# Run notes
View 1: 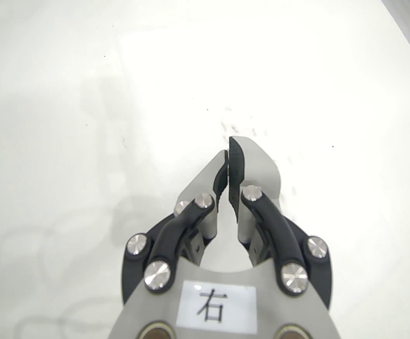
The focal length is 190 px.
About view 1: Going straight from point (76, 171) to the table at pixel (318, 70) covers 27.3 cm.
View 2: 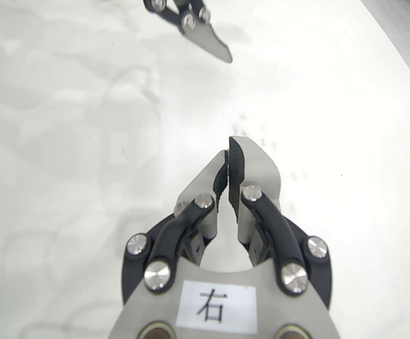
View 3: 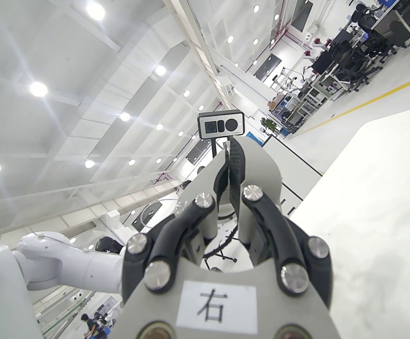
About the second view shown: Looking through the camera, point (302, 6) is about 23.1 cm away.
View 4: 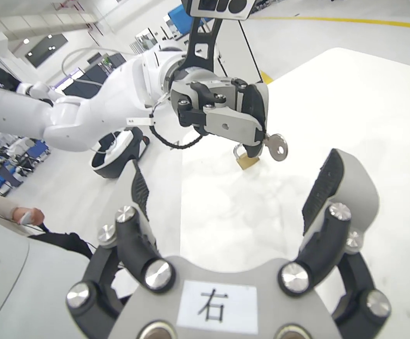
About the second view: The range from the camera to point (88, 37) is 20.1 cm.
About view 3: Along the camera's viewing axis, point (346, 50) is 339.3 cm out.
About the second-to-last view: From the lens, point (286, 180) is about 197.6 cm away.
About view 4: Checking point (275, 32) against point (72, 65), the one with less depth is point (275, 32).
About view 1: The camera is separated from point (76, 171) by 16.4 cm.
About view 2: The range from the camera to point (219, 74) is 19.9 cm.
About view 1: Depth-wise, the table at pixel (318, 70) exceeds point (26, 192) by 3.4 cm.
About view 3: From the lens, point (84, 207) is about 591.0 cm away.
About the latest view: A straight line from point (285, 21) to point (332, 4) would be 88.9 cm long.
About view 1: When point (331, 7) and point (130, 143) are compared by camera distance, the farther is point (331, 7).
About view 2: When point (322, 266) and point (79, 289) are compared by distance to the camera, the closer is point (322, 266).
